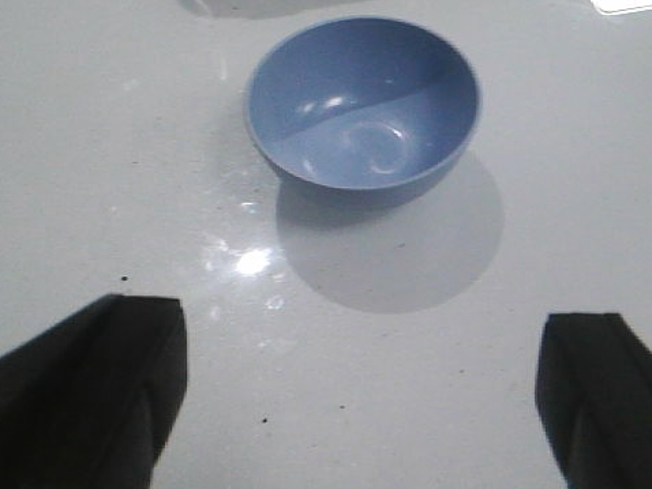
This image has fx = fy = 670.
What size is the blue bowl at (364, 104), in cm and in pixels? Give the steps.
Actual size ≈ 13.0 cm
Opposite edges: (248, 95), (473, 127)
Size in pixels = √((473 - 248)² + (127 - 95)²) = 227 px
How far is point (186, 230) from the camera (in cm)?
39.5
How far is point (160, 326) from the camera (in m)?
0.101
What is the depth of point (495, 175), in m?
0.415
